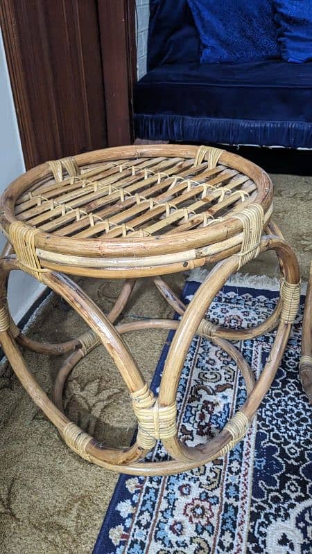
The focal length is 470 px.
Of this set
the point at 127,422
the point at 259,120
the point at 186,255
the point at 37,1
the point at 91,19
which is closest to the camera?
the point at 186,255

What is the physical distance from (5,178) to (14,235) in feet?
1.29

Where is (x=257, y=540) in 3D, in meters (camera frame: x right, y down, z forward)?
(0.13, 0.34, 0.60)

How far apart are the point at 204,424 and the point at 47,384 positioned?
294 millimetres

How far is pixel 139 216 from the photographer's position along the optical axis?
65 cm

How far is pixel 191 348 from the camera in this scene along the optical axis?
918 mm

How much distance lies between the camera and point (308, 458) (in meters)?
0.70

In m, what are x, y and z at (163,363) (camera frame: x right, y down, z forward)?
(0.01, 0.16, 0.88)

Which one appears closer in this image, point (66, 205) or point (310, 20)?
point (66, 205)

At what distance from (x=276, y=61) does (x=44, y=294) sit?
46.9 inches

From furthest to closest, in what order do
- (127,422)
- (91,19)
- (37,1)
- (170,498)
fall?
(91,19), (37,1), (127,422), (170,498)

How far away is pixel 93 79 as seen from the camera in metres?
1.28

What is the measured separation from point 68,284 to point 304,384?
45cm

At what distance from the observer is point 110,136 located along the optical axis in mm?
1438

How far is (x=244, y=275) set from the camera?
113 cm

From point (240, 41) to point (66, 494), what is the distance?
1.56 metres

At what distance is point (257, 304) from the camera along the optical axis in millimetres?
1034

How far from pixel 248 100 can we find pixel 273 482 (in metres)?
1.15

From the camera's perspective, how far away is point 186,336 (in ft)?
1.84

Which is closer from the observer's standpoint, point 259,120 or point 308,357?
point 308,357

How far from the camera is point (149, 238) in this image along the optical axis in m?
0.53

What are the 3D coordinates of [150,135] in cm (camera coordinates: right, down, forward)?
(-2, -46, 153)

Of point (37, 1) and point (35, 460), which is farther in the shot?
point (37, 1)
